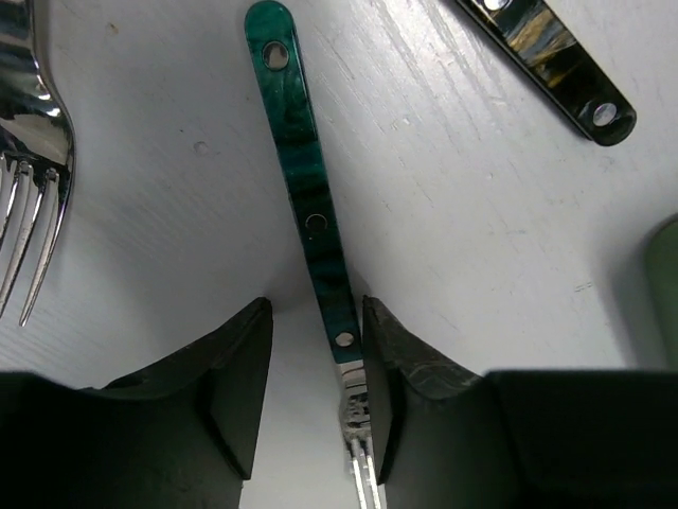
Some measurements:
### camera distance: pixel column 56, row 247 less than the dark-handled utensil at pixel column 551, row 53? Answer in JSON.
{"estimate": false}

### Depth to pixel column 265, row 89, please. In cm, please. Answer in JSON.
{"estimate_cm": 10.4}

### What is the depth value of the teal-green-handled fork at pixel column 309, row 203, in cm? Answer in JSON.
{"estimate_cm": 12.0}

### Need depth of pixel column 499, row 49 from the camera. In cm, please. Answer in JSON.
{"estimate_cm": 10.8}

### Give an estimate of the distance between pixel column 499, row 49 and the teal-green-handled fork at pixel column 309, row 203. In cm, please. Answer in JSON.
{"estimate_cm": 6.5}

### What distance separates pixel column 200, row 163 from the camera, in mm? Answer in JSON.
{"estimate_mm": 120}

